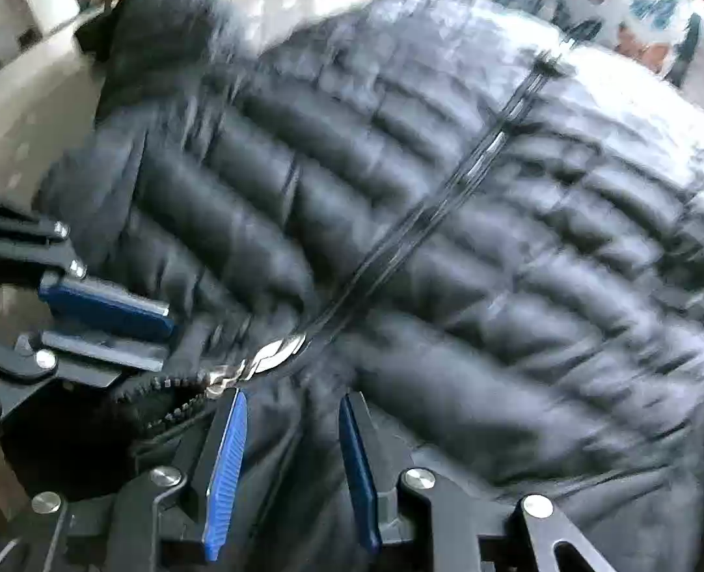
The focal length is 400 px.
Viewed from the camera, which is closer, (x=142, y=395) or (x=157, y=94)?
(x=142, y=395)

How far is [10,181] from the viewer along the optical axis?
282 millimetres

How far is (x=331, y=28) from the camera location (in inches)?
12.14

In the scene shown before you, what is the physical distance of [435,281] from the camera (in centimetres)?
18.7

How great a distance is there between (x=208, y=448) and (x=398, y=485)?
0.044 metres

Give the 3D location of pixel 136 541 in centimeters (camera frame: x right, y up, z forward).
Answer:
(-3.5, -4.4, 5.0)

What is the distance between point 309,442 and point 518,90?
29.4 centimetres

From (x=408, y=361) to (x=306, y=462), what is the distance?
0.200ft

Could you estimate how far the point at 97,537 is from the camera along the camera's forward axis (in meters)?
0.053

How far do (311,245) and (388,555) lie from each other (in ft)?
0.501

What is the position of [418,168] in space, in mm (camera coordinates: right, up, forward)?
(40, 69, 224)

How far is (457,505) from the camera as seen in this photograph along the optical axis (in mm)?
68

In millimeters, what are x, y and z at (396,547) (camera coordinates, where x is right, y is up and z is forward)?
(10, -50, 64)

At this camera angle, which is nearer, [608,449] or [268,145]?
[608,449]

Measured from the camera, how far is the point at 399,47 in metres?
0.294

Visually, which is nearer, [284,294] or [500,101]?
[284,294]

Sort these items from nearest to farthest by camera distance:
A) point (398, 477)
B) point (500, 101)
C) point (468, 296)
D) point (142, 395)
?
point (398, 477) → point (142, 395) → point (468, 296) → point (500, 101)

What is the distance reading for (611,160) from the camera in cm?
22.0

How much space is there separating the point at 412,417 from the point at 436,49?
29.9 cm

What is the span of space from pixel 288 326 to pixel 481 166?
0.492ft

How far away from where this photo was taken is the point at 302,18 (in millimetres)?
440

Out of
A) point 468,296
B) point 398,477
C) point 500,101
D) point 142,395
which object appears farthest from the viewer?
point 500,101

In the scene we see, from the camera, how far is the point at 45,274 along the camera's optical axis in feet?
0.400
